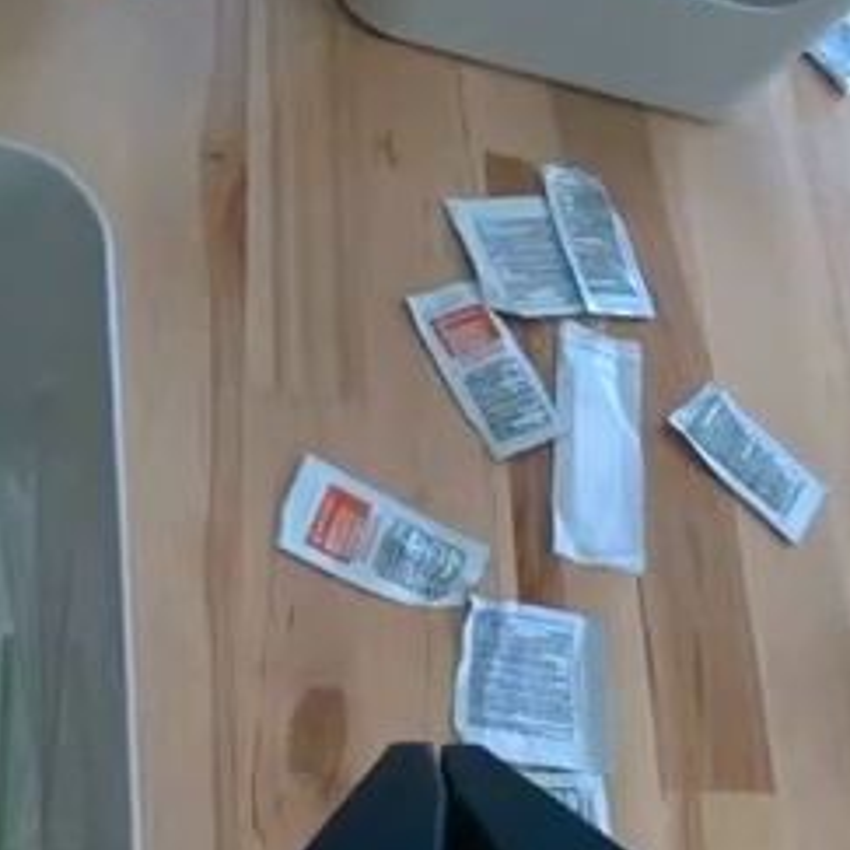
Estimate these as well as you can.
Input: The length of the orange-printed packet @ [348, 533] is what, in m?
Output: Approximately 0.061 m.
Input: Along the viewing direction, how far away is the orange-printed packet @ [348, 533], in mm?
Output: I'd say 336 mm.
